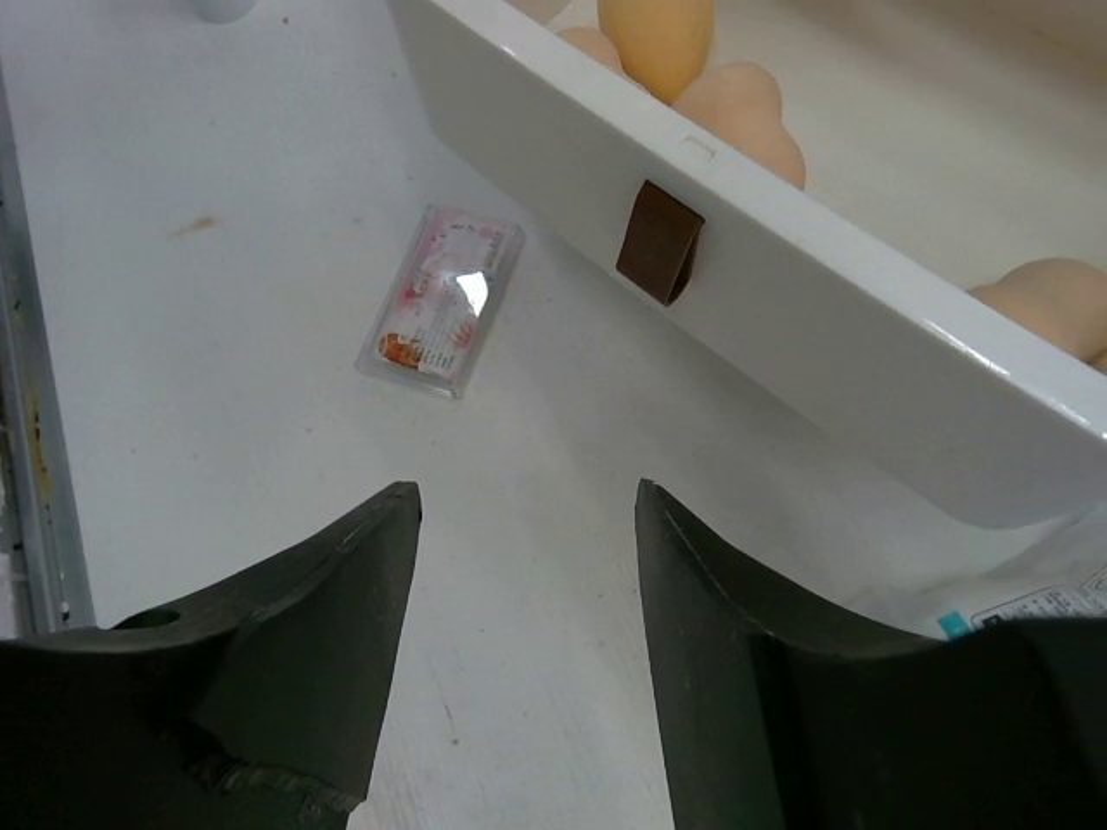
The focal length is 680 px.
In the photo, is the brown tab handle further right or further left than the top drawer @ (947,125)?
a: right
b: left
b
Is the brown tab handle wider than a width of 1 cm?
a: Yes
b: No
a
